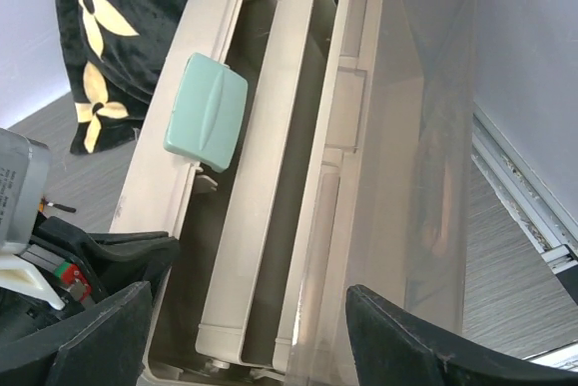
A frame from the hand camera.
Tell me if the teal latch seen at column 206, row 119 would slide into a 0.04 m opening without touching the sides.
no
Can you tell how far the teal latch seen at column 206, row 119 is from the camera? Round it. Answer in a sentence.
The distance from the camera to the teal latch seen at column 206, row 119 is 30 cm.
